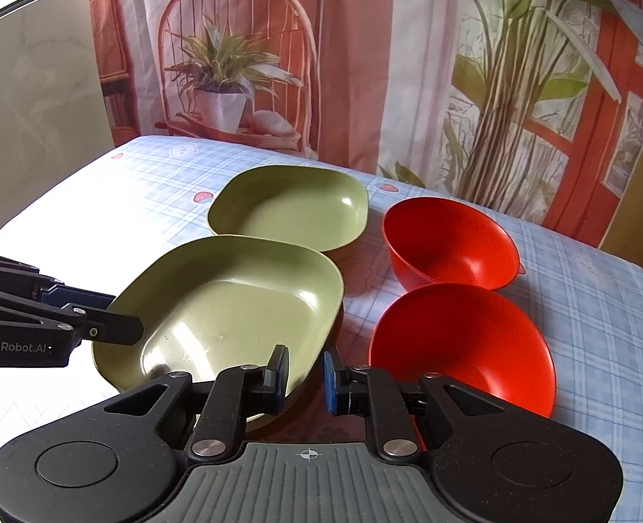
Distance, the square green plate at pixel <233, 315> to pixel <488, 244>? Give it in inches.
8.8 inches

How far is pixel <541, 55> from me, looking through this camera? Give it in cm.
28.0 centimetres

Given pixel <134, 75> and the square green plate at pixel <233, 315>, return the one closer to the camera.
the square green plate at pixel <233, 315>

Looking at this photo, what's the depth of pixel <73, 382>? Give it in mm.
181 millimetres

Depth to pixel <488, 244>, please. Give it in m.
0.267 metres

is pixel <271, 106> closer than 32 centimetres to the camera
no

